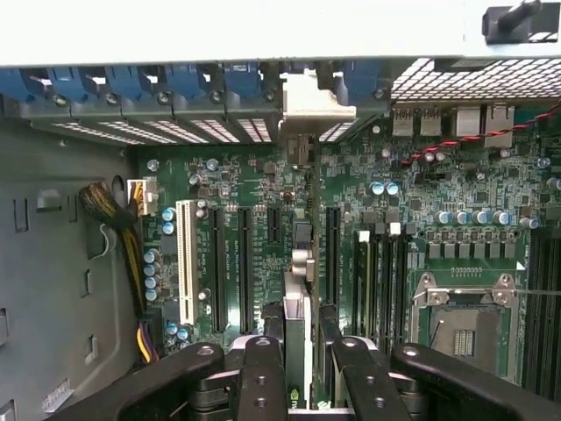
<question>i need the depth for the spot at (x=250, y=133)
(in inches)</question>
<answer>7.5 in</answer>
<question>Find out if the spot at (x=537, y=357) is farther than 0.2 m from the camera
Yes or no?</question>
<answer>yes</answer>
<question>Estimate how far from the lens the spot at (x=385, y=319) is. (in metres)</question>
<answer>0.246 m</answer>
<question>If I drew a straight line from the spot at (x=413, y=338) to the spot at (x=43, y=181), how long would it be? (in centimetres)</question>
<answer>24.7 cm</answer>
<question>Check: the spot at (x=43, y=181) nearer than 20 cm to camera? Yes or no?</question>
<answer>yes</answer>
